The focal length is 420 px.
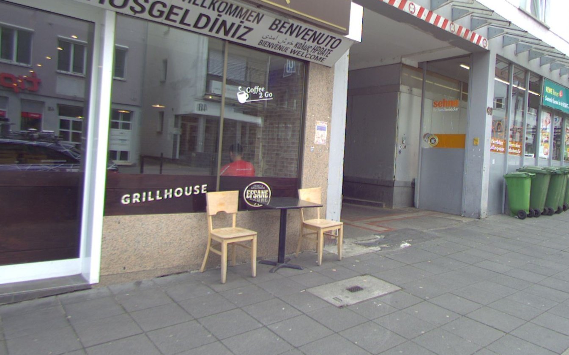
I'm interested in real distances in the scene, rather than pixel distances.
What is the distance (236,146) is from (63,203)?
216cm

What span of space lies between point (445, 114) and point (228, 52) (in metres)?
7.48

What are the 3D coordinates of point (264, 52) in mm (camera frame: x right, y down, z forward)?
(-248, -1512, 5197)

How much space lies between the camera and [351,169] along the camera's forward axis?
10529 mm

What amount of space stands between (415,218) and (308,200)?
3.43 metres

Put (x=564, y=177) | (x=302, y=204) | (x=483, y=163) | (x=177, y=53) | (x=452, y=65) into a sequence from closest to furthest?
(x=302, y=204), (x=177, y=53), (x=483, y=163), (x=564, y=177), (x=452, y=65)

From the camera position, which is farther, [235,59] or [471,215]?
[471,215]

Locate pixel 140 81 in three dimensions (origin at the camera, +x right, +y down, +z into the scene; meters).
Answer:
(-3.14, -2.03, 9.36)

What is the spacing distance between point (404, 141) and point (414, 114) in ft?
2.28

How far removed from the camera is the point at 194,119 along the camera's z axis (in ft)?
25.4

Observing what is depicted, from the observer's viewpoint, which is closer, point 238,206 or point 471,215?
point 238,206

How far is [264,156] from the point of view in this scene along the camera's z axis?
6208 mm

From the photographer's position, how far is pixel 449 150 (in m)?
9.05

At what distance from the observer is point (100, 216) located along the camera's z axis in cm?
402

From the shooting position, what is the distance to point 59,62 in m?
7.73

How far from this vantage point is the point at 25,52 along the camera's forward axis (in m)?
7.10

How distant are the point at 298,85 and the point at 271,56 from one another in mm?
511

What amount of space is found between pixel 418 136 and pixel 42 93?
419 inches

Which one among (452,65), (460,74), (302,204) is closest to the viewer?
(302,204)

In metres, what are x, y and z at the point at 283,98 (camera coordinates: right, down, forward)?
(-0.01, -1.07, 5.89)

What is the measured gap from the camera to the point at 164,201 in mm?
4373

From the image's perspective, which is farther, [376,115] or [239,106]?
[376,115]

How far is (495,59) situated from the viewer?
833 cm
